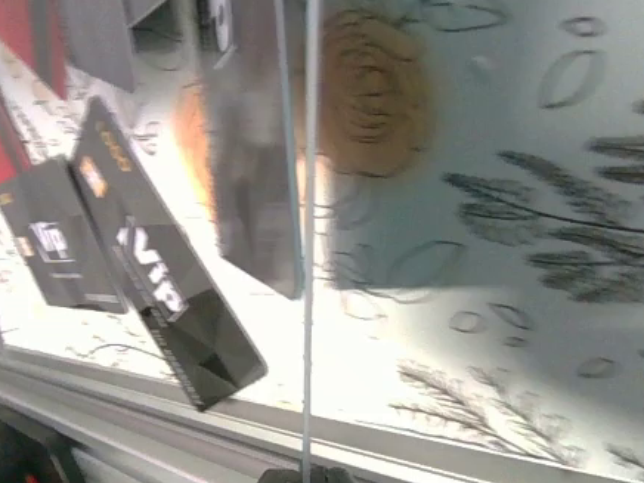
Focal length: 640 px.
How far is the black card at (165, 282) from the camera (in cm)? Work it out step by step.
Real size ≈ 8.4 cm
Opposite edges: (79, 140), (233, 392)
Apparent size = √((233 - 79)² + (392 - 140)²) = 295 px
Distance from the camera = focal length · real size / apparent size = 640 · 8.4 / 295 = 18.2 cm
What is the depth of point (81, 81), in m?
0.165
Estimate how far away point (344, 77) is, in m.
0.101
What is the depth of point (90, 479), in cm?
33.6
